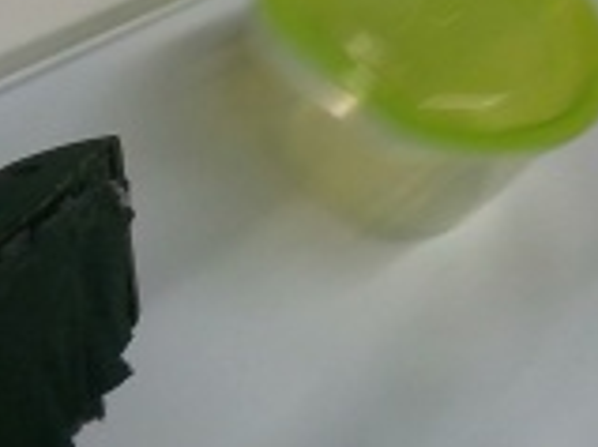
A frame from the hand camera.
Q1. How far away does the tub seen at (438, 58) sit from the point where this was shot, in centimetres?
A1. approximately 21.8 cm

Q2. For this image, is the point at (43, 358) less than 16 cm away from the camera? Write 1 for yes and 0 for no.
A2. 1

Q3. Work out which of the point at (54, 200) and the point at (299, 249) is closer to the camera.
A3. the point at (54, 200)

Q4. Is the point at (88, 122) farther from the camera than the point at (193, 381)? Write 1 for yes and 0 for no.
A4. 1

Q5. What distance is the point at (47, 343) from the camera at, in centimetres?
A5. approximately 7.9 cm

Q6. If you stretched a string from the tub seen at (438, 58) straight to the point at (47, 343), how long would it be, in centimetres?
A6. approximately 16.1 cm

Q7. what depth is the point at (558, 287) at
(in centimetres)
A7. approximately 25.0 cm

